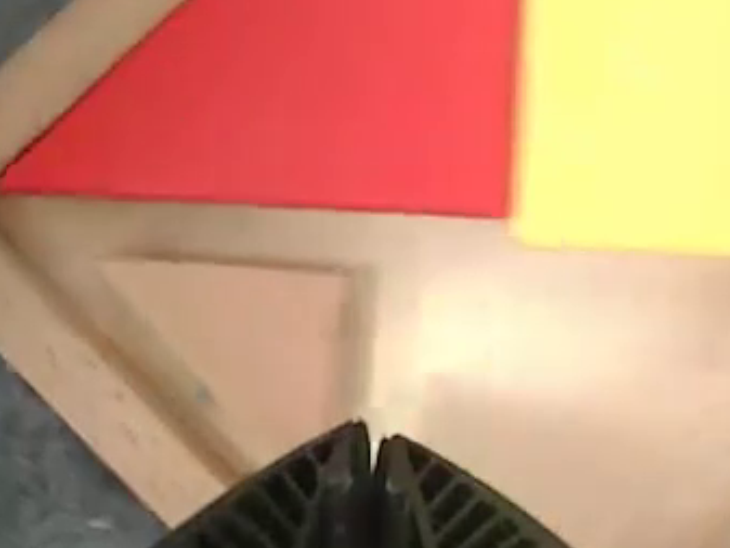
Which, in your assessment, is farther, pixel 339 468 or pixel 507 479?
pixel 507 479

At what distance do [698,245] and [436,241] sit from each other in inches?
1.44

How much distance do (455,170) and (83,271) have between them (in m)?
0.06

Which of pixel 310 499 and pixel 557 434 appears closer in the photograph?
pixel 310 499

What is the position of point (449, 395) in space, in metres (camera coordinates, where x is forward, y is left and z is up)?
(0.141, -0.012, -0.018)

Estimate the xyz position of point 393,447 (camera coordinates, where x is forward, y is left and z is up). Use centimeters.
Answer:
(12.7, -0.4, -2.3)

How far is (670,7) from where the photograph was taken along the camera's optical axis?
0.13m

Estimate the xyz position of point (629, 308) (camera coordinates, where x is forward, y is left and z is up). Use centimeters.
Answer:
(13.9, -3.8, -0.5)

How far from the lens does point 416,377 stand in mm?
141

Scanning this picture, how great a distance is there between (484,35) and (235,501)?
2.70 inches

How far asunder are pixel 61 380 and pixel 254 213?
0.114 feet

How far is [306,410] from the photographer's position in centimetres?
14.2

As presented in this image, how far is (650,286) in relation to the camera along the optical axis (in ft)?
0.46

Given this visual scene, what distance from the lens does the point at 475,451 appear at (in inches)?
5.58

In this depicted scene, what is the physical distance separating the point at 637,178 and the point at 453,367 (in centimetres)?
3.7

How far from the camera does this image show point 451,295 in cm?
14.0

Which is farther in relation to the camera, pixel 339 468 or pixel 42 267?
pixel 42 267

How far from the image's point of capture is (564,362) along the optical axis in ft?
0.46

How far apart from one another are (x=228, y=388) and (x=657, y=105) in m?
0.07

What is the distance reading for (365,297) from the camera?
141 millimetres

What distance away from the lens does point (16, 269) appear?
0.448 ft
